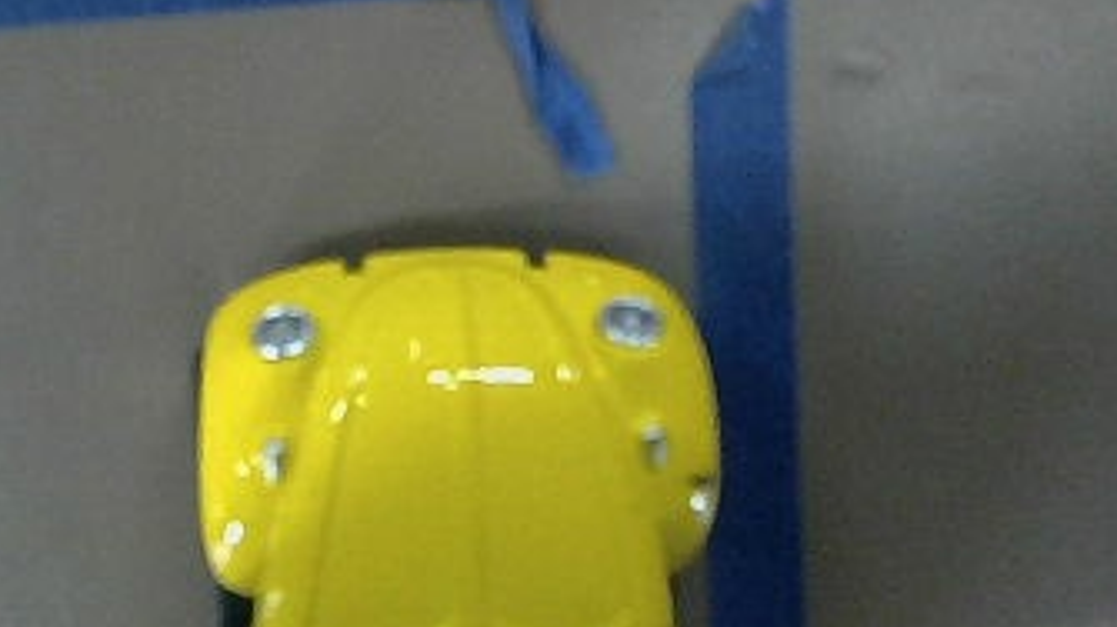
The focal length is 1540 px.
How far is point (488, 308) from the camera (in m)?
0.14
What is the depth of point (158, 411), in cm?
15.9
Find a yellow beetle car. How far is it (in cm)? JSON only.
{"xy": [461, 441], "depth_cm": 13.3}
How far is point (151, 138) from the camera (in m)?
0.15
